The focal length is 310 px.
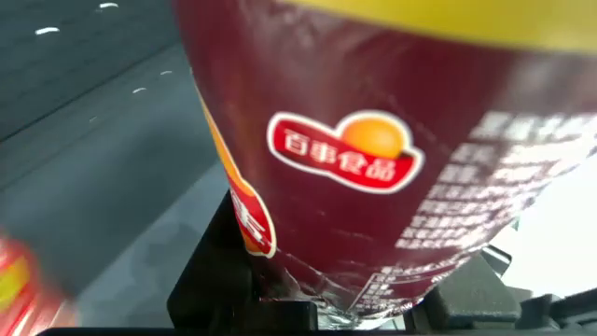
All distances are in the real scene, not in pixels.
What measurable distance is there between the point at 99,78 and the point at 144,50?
75 mm

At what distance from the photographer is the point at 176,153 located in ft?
1.328

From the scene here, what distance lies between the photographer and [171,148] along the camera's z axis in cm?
40.8

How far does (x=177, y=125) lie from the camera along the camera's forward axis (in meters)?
0.429

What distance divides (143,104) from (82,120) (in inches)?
3.16

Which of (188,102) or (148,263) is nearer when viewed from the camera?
(148,263)

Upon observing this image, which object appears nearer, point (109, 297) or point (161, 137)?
point (109, 297)

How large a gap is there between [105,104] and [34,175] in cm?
12.1

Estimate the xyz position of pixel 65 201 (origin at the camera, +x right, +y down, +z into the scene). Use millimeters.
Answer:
(-261, 31, 342)

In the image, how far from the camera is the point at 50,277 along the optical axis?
0.298 meters

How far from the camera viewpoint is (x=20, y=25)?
11.33 inches

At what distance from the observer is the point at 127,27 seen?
385 mm

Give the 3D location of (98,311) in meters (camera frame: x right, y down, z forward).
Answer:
(-0.190, 0.132, 0.290)

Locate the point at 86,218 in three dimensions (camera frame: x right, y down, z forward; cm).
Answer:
(-23.3, 5.0, 33.5)

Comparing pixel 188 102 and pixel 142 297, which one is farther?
pixel 188 102

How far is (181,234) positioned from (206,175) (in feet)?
0.280

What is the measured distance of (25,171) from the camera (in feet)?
1.150

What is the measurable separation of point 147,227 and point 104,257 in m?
0.050

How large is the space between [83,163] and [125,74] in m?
0.134

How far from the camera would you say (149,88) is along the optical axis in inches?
17.94

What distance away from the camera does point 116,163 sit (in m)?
0.379
